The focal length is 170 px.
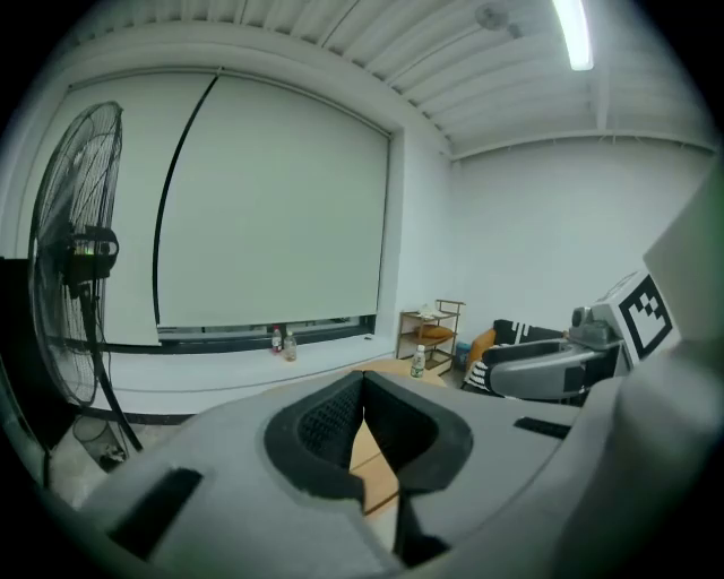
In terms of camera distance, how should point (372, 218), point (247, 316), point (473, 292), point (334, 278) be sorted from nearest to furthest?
point (247, 316) → point (334, 278) → point (372, 218) → point (473, 292)

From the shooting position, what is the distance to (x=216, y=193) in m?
0.786

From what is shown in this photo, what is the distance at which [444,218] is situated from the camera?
1.893 metres

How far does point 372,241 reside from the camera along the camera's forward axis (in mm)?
1568

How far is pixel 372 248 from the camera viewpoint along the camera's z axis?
157.9cm

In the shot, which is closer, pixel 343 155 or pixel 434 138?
pixel 343 155

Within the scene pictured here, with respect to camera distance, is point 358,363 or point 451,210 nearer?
point 358,363

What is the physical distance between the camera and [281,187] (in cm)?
102.3

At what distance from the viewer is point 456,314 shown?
5.616 feet

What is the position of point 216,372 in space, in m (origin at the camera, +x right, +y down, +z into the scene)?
(-0.917, 0.518, 0.809)

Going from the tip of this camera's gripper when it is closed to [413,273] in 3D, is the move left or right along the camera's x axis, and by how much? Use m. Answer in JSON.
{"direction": "right", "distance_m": 0.483}

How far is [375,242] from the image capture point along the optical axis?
1.586 meters

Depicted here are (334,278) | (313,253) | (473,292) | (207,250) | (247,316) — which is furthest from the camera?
(473,292)

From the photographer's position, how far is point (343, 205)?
4.380 ft

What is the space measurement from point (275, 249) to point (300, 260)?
7.65 inches

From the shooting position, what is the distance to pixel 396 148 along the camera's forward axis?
146.7 centimetres

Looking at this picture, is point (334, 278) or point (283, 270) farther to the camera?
point (334, 278)

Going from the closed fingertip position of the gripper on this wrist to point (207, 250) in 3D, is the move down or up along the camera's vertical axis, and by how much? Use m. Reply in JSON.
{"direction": "up", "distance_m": 0.295}

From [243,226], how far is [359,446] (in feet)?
4.245

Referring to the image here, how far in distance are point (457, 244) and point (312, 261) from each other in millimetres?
1840

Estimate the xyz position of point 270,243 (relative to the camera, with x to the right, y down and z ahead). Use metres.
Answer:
(-0.627, -0.313, 1.054)

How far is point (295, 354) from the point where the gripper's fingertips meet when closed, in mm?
1185

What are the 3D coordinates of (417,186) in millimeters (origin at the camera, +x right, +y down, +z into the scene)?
(557, -1068, 1552)

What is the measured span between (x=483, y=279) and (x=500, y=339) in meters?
0.725

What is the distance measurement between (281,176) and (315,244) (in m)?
0.556

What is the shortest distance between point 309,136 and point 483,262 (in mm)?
2215

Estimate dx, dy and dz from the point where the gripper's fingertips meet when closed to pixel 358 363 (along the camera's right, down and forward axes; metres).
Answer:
(-0.052, 0.520, 1.154)
